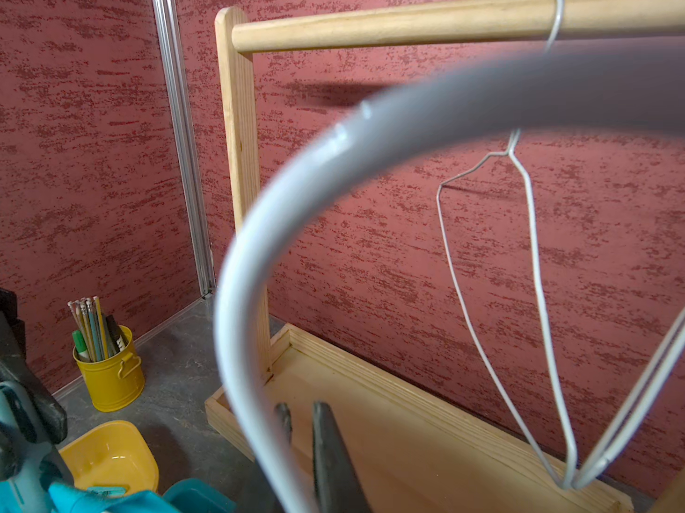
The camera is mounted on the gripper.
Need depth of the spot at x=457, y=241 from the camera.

Depth: 52 centimetres.

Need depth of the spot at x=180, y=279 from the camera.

Depth: 82 centimetres.

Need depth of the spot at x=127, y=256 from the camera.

Depth: 67 centimetres.

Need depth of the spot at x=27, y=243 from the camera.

Depth: 49 centimetres.

